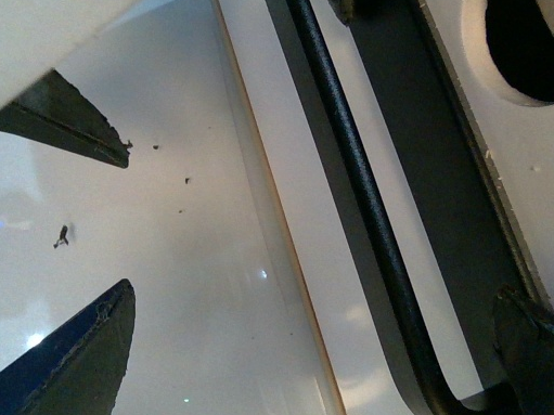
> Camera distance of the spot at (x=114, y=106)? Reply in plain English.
The z-distance from the camera to the spot at (x=114, y=106) is 27.0 centimeters.
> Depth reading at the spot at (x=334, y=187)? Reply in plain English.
The spot at (x=334, y=187) has a depth from the camera of 11.3 centimeters.
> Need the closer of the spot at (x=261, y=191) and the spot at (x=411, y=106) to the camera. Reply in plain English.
From the camera's viewpoint, the closer of the spot at (x=261, y=191) and the spot at (x=411, y=106) is the spot at (x=411, y=106).
